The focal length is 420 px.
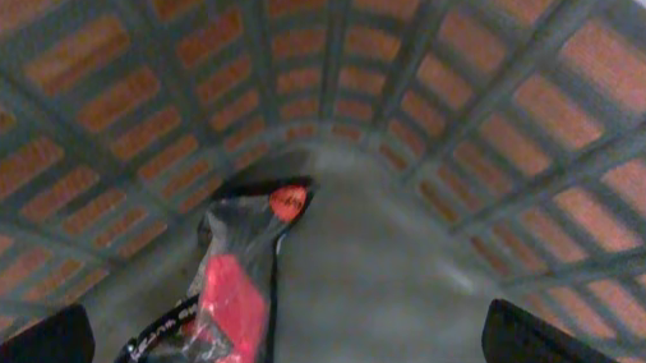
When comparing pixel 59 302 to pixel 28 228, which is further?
pixel 59 302

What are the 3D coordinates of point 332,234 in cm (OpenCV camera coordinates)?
(0.5, 2.9, 22.8)

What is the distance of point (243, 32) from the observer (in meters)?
0.137

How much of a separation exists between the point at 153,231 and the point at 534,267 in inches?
6.83

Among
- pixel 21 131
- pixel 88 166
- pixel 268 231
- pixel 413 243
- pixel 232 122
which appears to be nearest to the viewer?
pixel 21 131

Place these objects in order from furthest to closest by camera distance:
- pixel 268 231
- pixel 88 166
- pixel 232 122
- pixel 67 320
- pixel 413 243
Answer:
pixel 413 243 → pixel 268 231 → pixel 232 122 → pixel 88 166 → pixel 67 320

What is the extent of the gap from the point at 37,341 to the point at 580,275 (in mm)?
174

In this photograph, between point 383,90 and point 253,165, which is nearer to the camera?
point 383,90

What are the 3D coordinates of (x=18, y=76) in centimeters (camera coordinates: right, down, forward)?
(-7.4, -2.6, 9.5)

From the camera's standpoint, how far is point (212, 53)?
13.6 centimetres

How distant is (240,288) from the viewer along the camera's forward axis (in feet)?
0.623

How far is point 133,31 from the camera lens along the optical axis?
0.109m

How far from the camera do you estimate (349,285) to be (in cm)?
22.1

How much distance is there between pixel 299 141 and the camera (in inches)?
8.87

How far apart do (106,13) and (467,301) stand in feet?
0.672

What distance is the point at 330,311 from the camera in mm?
217

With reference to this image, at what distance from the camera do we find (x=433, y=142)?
0.180m

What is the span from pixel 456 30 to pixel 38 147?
0.430 ft

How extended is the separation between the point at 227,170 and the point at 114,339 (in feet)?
0.350

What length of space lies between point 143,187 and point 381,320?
0.134 m

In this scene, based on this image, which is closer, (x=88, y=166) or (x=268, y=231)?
(x=88, y=166)

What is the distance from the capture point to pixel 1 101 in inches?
3.79

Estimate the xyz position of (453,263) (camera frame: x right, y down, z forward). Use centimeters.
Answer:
(6.8, 4.3, 22.2)
